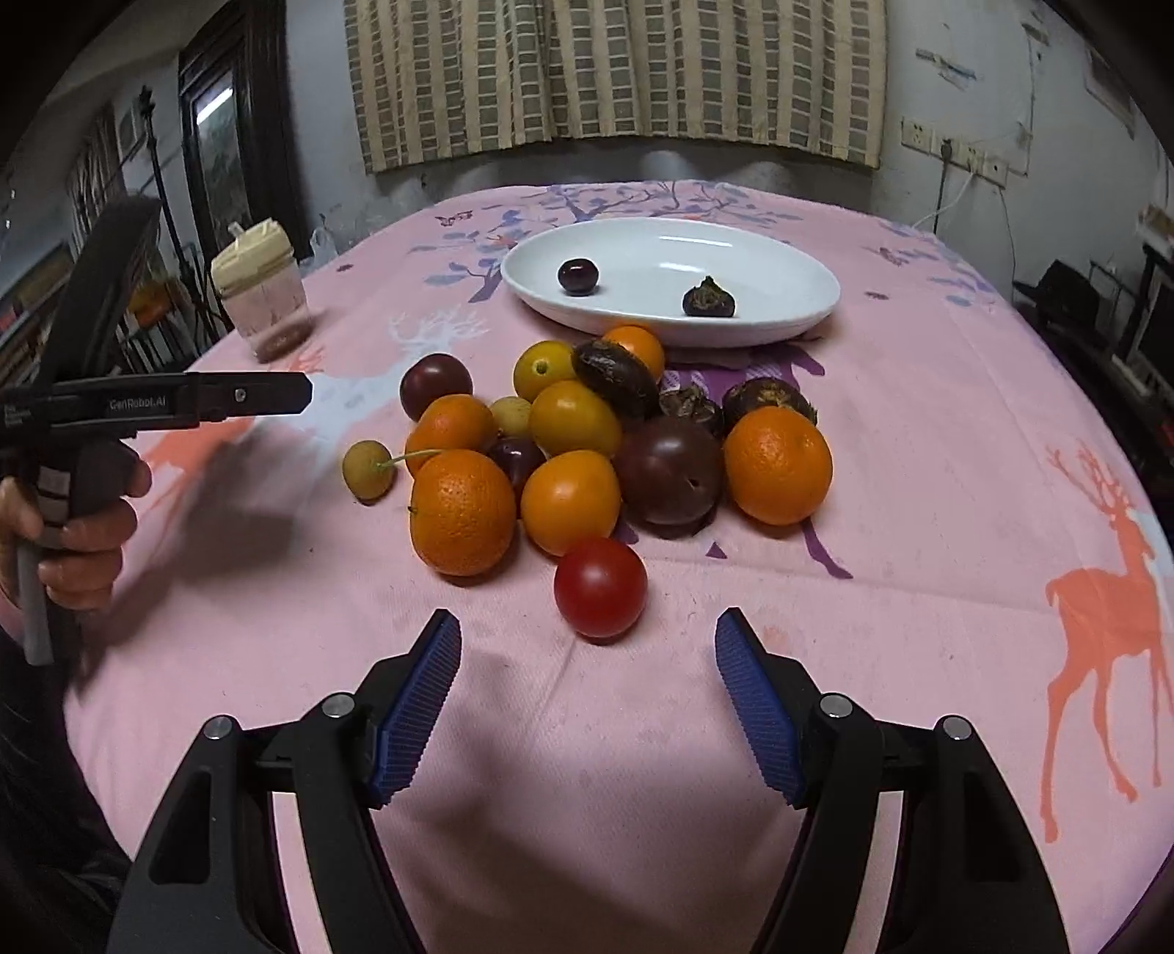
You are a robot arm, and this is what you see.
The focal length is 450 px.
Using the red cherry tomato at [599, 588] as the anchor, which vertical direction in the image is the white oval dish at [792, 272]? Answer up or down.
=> up
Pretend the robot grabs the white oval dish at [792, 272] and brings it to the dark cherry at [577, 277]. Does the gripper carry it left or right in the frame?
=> left
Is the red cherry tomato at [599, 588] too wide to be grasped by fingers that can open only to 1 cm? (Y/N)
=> Y
